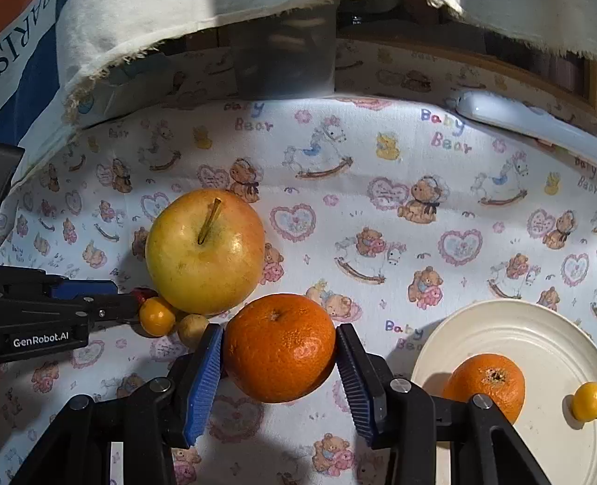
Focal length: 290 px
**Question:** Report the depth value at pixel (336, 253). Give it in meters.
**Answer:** 0.222 m

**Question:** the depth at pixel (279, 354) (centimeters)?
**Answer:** 9.5 cm

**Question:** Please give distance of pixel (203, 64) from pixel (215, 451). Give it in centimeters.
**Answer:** 36.1 cm

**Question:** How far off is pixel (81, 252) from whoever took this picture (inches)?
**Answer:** 10.6 in

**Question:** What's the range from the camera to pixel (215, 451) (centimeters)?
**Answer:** 11.9 cm

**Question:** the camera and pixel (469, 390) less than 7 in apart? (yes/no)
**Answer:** yes

